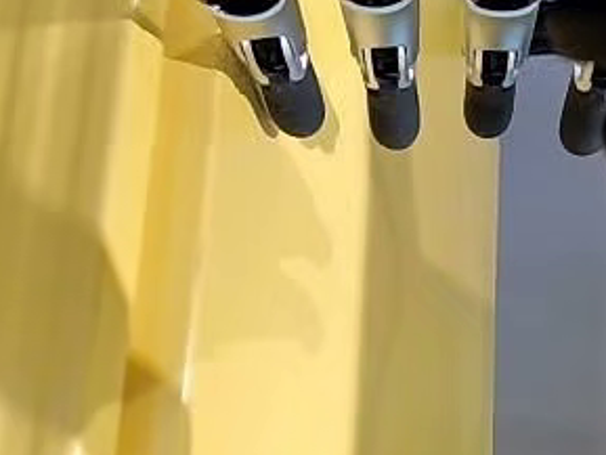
(1) What's the camera-distance offset of point x=391, y=378 beyond point x=252, y=311? Tell me briefly.
Solution: By about 7.5 cm.
(2) So how far away from us is point x=313, y=87 in this picture? Answer in a sentence.
Solution: Point x=313, y=87 sits about 15.2 cm away.
(3) Of point x=183, y=244 and point x=334, y=175, which one is farther from the camera? Answer in a sentence.
Solution: That's point x=334, y=175.
(4) Determine whether point x=15, y=164 is located at a distance greater than 20 cm from the camera.
Solution: nope
(5) What's the distance to point x=22, y=1 from the camera position? Answer in a sentence.
Solution: That's 13.7 cm.
(6) Between point x=391, y=378 and point x=183, y=244, how far is it? Tell me briefly.
Solution: About 12.6 cm.
(7) Can you estimate how far point x=313, y=87 is from point x=252, y=311? Tell me briefly.
Solution: Somewhere around 5.3 cm.
